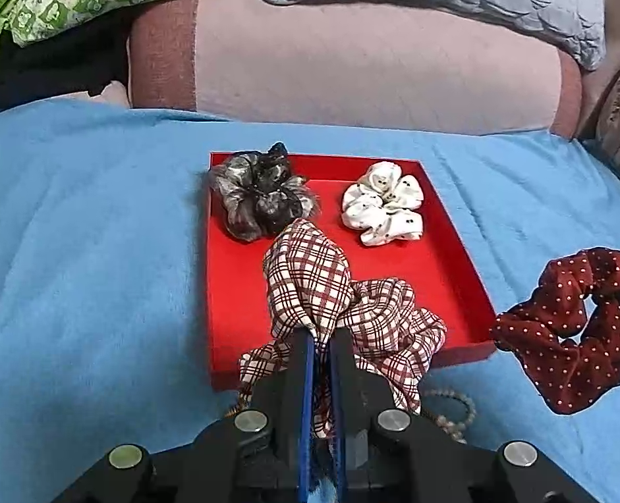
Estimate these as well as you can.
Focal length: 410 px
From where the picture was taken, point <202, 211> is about 0.386 m away.
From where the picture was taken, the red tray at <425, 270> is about 0.381 m away.
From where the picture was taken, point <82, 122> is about 0.437 m away.
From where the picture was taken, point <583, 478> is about 0.244 m away.
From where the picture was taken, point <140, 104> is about 0.515 m away.
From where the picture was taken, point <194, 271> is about 0.336 m away.
